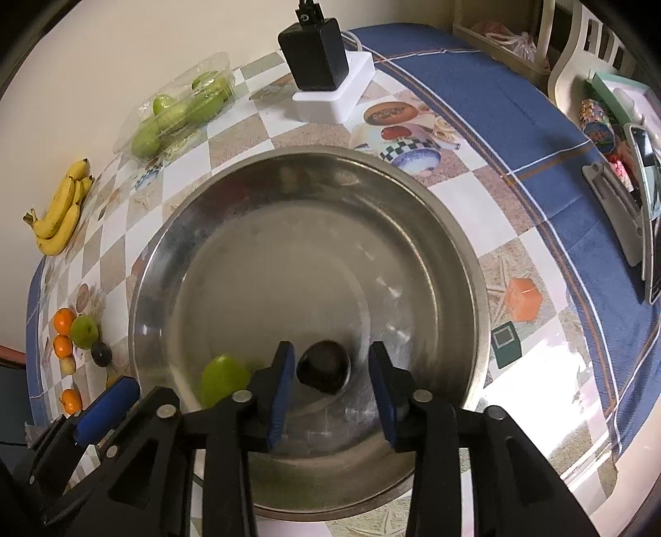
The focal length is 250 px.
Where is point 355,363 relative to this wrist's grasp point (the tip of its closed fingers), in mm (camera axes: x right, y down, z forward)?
(14, 10, 15)

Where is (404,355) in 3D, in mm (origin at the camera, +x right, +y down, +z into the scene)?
(43, 41, 138)

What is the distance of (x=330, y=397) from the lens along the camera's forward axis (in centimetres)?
14.1

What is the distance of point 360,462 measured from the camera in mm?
120

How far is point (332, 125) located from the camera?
20.1 cm

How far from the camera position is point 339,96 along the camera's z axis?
0.571 ft

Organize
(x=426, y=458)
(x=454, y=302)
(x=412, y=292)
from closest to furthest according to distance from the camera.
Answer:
(x=426, y=458), (x=454, y=302), (x=412, y=292)

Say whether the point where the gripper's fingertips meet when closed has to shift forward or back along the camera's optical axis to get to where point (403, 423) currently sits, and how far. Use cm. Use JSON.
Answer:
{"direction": "back", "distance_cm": 6.2}

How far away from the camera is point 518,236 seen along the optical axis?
13.9 centimetres

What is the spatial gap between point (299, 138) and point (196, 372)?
0.215 meters

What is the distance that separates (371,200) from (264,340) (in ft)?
0.372

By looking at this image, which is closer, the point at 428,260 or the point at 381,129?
the point at 428,260

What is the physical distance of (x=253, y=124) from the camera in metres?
0.225

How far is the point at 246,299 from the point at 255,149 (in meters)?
0.147

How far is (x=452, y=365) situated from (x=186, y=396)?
0.587 ft

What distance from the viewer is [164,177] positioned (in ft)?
0.766

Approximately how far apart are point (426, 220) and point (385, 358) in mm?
78

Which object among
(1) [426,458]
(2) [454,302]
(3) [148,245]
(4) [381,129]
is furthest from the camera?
(3) [148,245]

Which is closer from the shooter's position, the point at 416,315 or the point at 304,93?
the point at 416,315

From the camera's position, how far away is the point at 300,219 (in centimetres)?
17.4

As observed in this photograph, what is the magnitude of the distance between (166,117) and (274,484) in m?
0.374

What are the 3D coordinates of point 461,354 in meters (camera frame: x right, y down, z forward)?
(0.066, 0.035, 0.111)

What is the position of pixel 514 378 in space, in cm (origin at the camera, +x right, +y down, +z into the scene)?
(11.5, 5.9, 11.7)

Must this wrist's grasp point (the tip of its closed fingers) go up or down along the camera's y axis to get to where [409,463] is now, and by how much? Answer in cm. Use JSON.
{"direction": "down", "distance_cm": 5.2}

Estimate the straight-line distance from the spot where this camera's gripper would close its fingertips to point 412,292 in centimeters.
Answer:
5.9

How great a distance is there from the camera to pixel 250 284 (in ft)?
0.563

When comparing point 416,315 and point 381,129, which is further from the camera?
point 381,129
